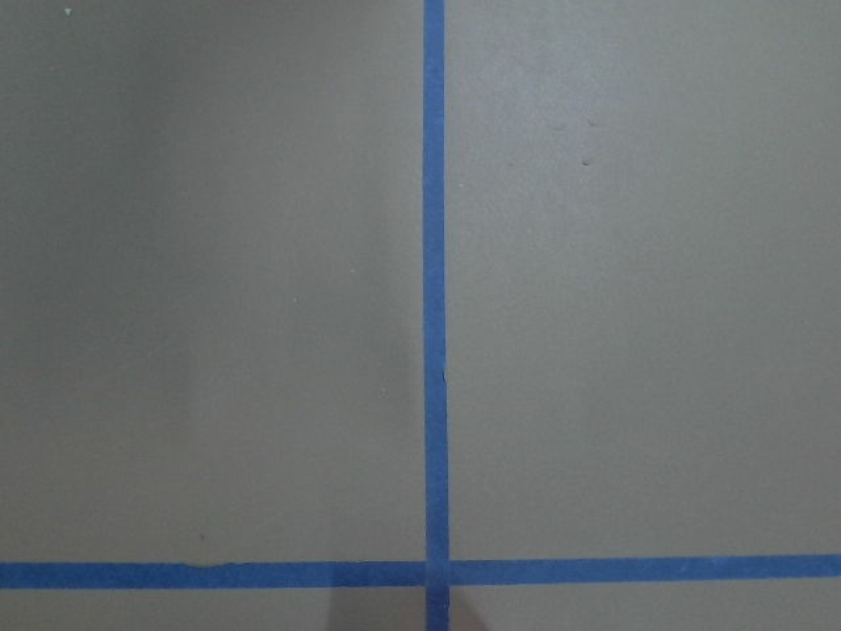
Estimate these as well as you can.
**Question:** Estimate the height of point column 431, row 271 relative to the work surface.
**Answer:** It's 0.0 cm up.

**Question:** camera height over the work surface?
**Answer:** The camera is at 27.0 cm.

